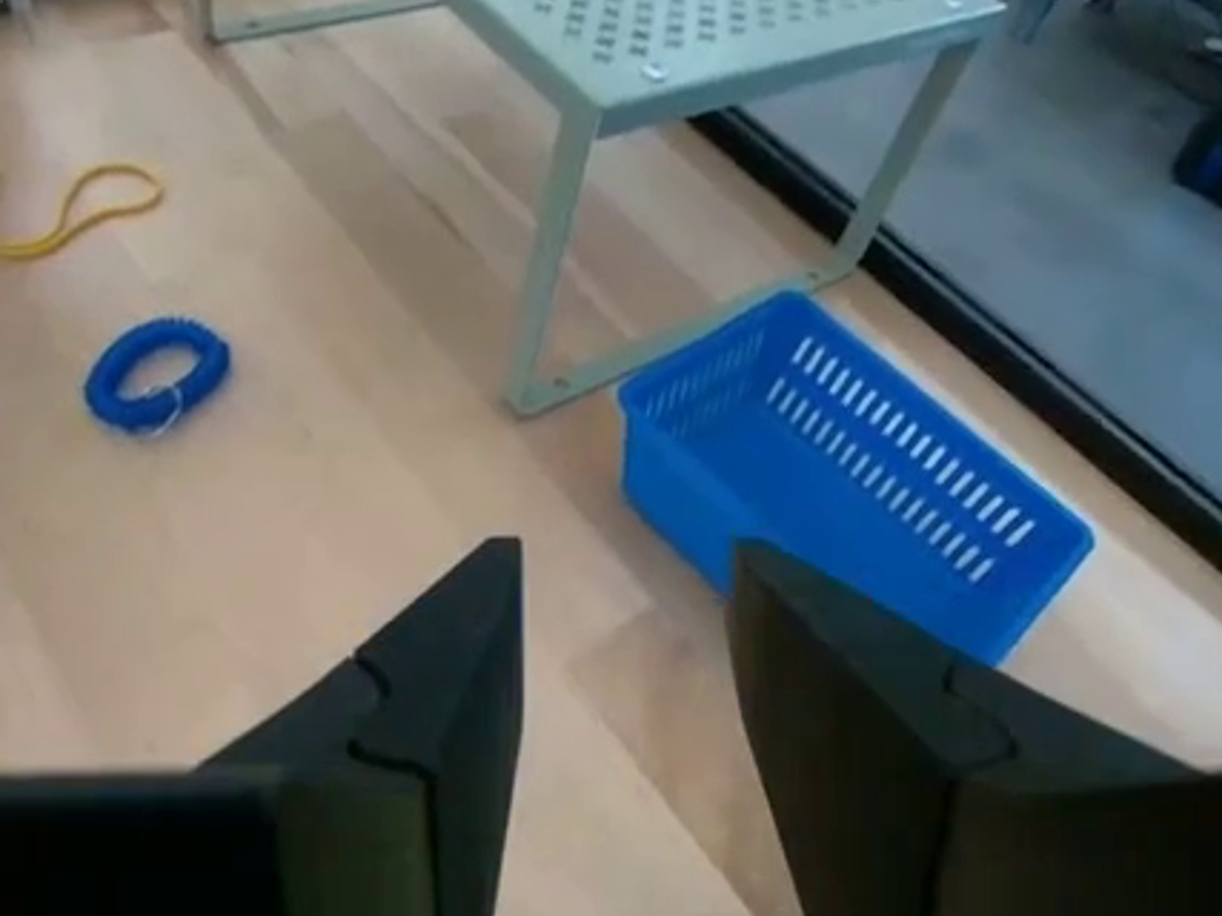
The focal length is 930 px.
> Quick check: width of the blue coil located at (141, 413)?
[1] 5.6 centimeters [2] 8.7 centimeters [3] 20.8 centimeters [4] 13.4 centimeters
[1] 5.6 centimeters
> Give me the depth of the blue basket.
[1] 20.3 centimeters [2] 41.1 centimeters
[2] 41.1 centimeters
